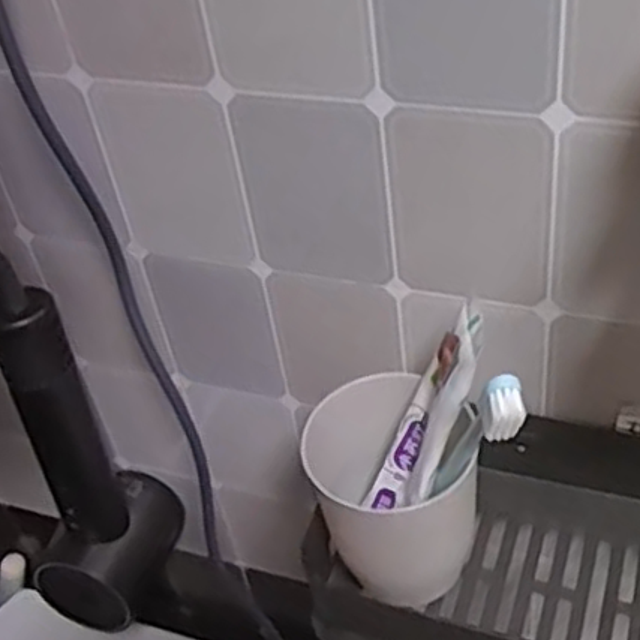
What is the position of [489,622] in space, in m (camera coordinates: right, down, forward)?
(0.084, 0.151, 0.427)

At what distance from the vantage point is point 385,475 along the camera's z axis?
428 mm

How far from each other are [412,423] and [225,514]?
295 mm

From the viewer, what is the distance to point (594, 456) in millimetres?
466

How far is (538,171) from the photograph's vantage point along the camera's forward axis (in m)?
0.358

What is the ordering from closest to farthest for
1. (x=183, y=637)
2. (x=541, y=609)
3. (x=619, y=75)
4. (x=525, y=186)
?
(x=619, y=75) < (x=525, y=186) < (x=541, y=609) < (x=183, y=637)

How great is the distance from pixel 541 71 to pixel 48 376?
0.335m

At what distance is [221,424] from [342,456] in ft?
0.884

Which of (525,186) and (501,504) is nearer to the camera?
(525,186)

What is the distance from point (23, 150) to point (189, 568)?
428 millimetres

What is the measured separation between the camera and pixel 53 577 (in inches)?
23.61

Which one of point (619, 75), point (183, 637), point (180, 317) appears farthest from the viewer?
point (183, 637)

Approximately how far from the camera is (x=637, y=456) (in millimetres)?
456

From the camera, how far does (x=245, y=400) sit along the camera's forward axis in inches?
27.56

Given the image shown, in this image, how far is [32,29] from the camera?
41.3 cm

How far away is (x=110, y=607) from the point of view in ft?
1.987

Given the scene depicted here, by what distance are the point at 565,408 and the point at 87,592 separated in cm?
35.6

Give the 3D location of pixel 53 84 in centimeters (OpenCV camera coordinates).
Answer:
(-12.7, -11.2, 42.8)

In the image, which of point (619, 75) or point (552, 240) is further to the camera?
point (552, 240)

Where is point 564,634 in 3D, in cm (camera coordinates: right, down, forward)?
(11.9, 15.4, 41.6)

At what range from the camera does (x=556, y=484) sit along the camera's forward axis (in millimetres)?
476

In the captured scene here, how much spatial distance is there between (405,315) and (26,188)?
0.764 ft

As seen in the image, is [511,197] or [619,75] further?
[511,197]
